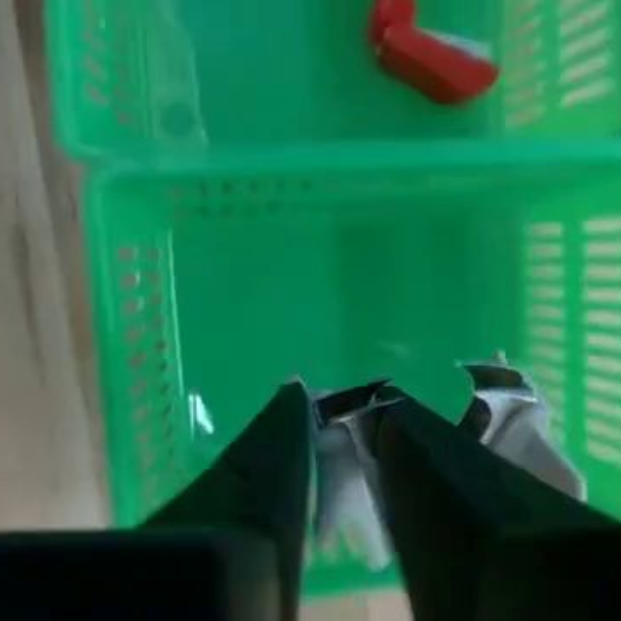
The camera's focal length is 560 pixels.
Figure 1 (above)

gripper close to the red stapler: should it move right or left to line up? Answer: right
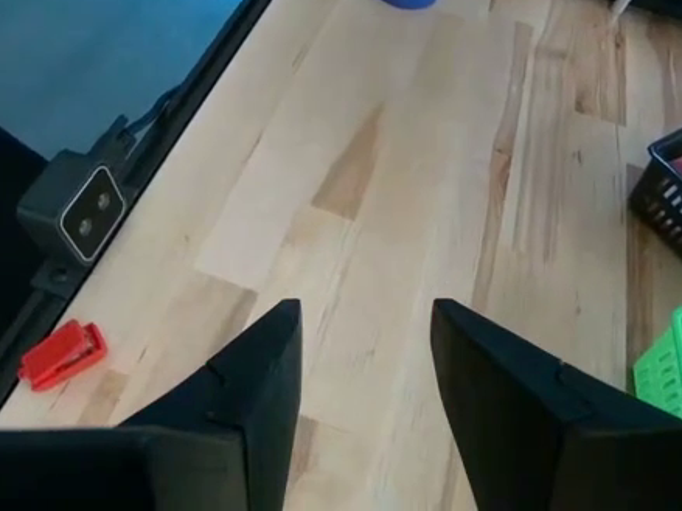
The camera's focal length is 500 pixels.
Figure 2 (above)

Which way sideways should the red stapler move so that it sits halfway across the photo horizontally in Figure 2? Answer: right
